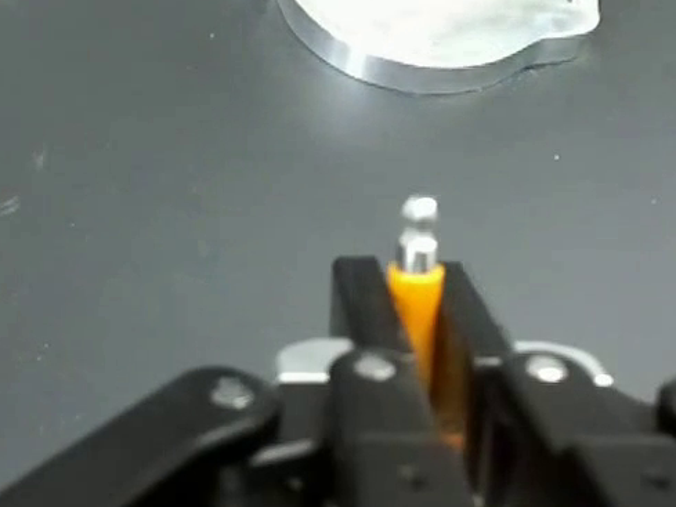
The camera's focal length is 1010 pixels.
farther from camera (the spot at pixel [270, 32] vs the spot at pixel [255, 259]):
The spot at pixel [270, 32].
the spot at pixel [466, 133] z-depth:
49.1 centimeters.
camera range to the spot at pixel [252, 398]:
12.0 centimeters.
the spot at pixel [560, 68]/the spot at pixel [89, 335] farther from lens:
The spot at pixel [560, 68].
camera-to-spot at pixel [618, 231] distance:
47.2 centimeters.
